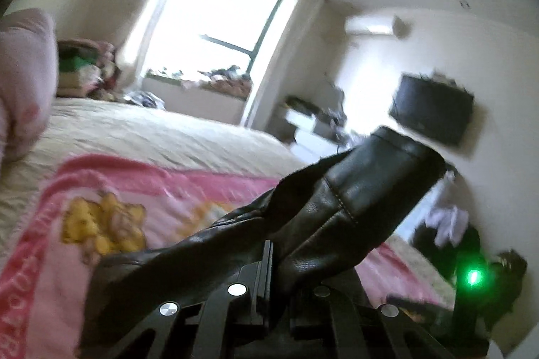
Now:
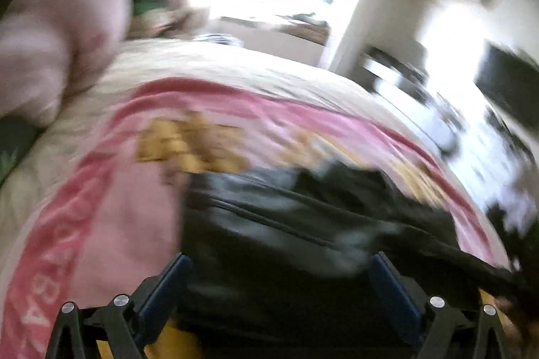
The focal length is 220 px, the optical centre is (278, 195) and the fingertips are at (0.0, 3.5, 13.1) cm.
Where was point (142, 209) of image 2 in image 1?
[69, 285]
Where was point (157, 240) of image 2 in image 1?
[82, 310]
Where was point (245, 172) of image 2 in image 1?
[142, 252]
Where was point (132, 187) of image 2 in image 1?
[60, 265]
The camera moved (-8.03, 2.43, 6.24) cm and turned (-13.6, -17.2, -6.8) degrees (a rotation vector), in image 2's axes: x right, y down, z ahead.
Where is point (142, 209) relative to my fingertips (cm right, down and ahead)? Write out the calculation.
Same point in image 1: (69, 285)
Lens distortion: too large to triangulate
Depth ≈ 23.0 cm
Right of the camera ≈ -16.5 cm
Down from the camera ≈ 1.8 cm
Offset = (right, down, depth) - fingertips = (-16.5, 1.8, 23.0) - (0.0, 3.5, 13.1) = (-16.5, -1.7, 9.9) cm
If I closed now, would that point be between the fingertips? no
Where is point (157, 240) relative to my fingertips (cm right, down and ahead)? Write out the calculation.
Same point in image 1: (82, 310)
Lens distortion: too large to triangulate
Depth ≈ 21.1 cm
Right of the camera ≈ -13.2 cm
Down from the camera ≈ 5.0 cm
Offset = (right, down, depth) - fingertips = (-13.2, 5.0, 21.1) - (0.0, 3.5, 13.1) = (-13.2, 1.5, 8.0) cm
If I closed now, would that point be between the fingertips? no
